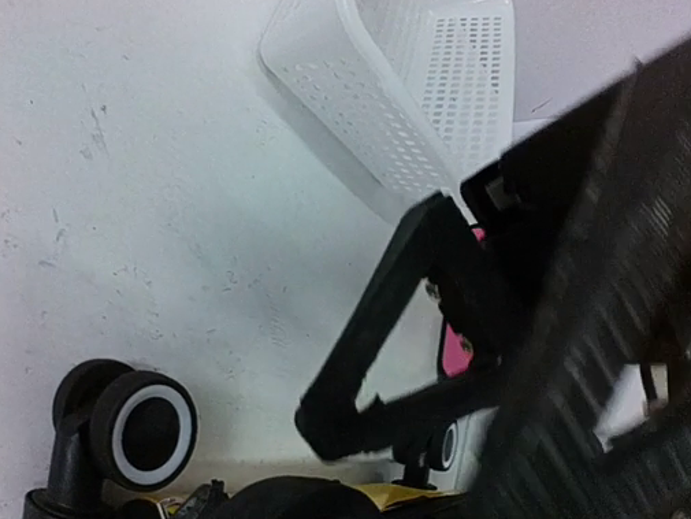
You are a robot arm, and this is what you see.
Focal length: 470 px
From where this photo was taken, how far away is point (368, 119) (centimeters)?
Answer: Point (368, 119) lies at roughly 31.2 centimeters from the camera.
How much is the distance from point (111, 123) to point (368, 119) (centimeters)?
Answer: Taking depth into account, point (111, 123) and point (368, 119) are 16.7 centimeters apart.
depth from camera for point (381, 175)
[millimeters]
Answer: Point (381, 175) has a depth from the camera of 406 millimeters.
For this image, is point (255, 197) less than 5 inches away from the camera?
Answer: no
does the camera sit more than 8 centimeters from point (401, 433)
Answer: yes
